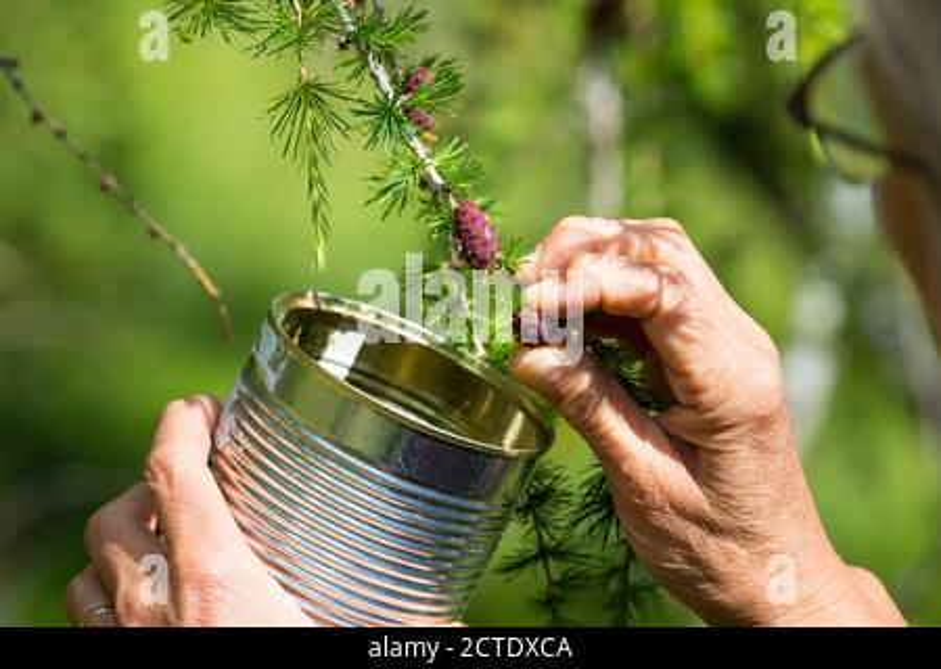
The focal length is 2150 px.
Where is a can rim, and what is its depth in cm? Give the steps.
Location: (423, 339)
Endpoints: (272, 304), (553, 440)
Span in pixels = √((553 - 272)² + (440 - 304)²) = 312 px
Actual span ≈ 10.2 cm
Distance = focal length · actual span / span in pixels = 2150 · 10.2 / 312 = 70.3 cm
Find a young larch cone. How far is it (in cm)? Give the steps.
Location: (475, 237)
Endpoints: (465, 203), (486, 268)
Span in pixels = √((486 - 465)² + (268 - 203)²) = 68 px
Actual span ≈ 2.1 cm
Distance = focal length · actual span / span in pixels = 2150 · 2.1 / 68 = 66.4 cm
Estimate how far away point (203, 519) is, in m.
0.664
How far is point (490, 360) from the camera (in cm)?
71.4
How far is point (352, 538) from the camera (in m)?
0.652
